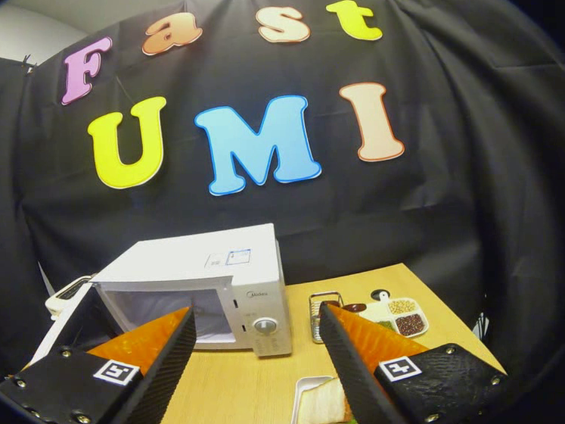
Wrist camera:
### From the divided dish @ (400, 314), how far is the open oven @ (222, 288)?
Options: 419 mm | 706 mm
419 mm

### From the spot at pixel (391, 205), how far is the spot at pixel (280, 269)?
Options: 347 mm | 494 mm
494 mm

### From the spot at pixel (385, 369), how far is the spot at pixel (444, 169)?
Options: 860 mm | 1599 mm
860 mm

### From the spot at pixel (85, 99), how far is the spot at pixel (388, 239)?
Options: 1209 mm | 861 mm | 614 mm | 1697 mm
1209 mm

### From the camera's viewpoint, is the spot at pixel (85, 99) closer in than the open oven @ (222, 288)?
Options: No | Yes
No

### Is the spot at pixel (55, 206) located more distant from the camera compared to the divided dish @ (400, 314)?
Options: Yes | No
Yes

